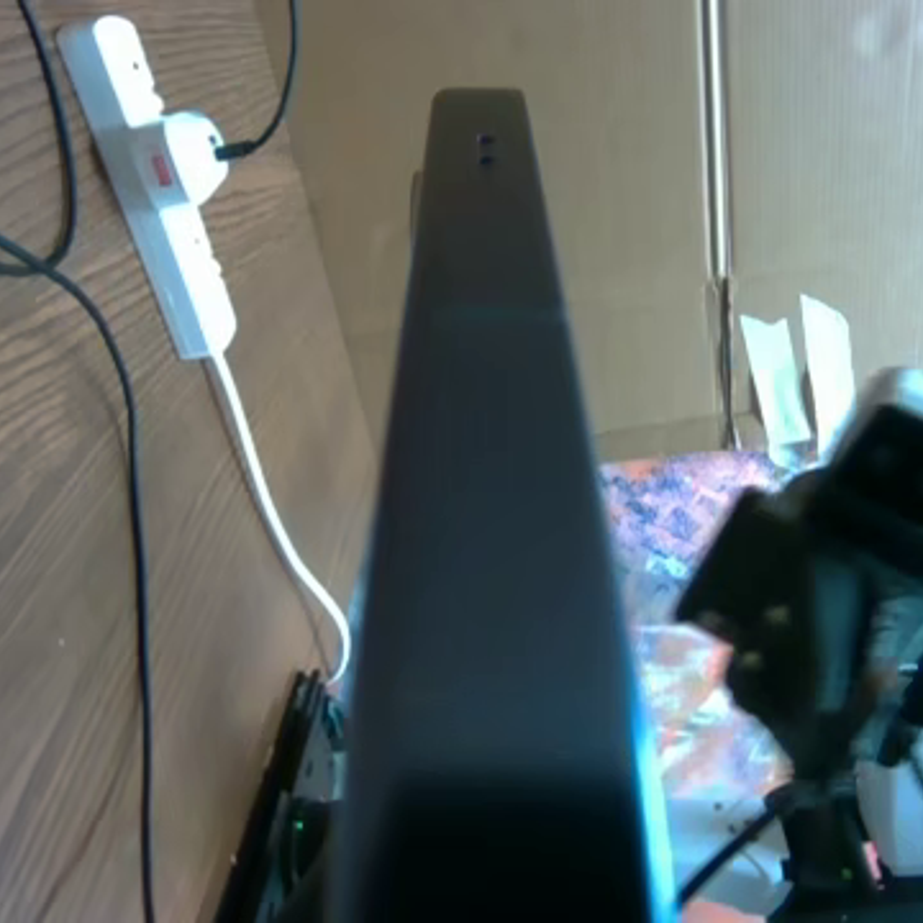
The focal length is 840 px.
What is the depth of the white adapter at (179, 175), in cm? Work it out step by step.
Real size ≈ 6.2 cm
Endpoints: (119, 199), (215, 162)
Size in pixels = √((215 - 119)² + (199 - 162)²) = 103 px
Distance = focal length · real size / size in pixels = 840 · 6.2 / 103 = 50.6 cm
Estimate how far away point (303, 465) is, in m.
0.781
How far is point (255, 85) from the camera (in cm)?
77.8
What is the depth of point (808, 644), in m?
0.263
